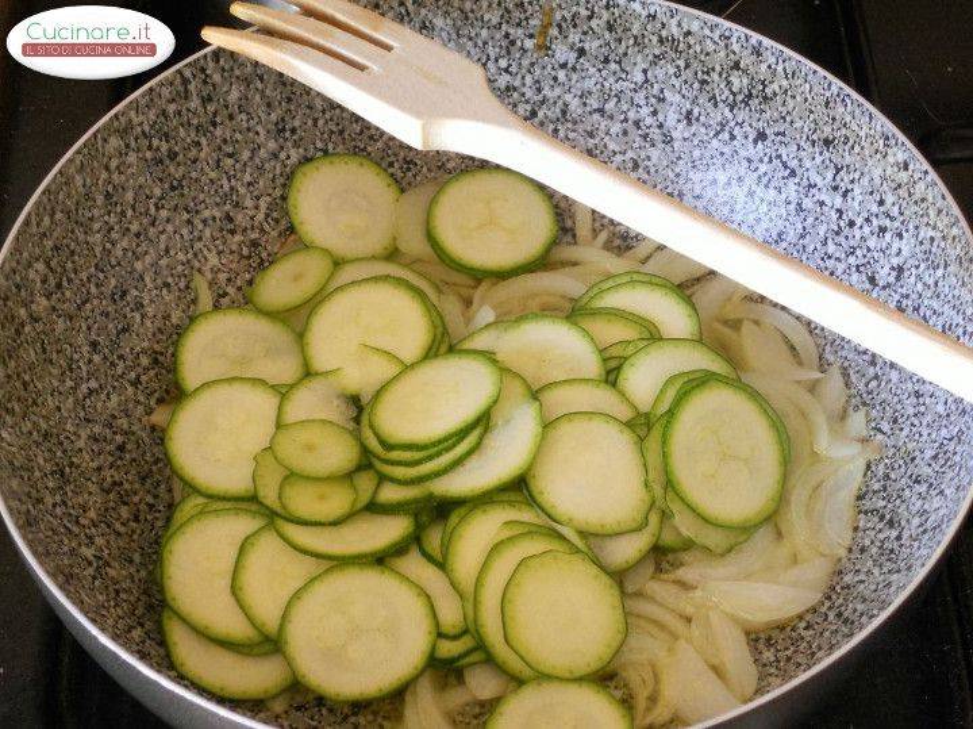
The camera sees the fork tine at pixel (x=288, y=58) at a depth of 46.6 centimetres.
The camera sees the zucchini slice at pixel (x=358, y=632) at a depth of 43.8 centimetres.
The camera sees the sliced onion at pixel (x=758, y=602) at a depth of 46.3 centimetres.
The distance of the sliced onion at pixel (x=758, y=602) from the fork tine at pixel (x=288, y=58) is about 19.5 centimetres.
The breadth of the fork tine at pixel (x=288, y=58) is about 0.9 centimetres.
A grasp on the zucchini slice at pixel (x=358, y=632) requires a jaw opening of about 4.0 centimetres.
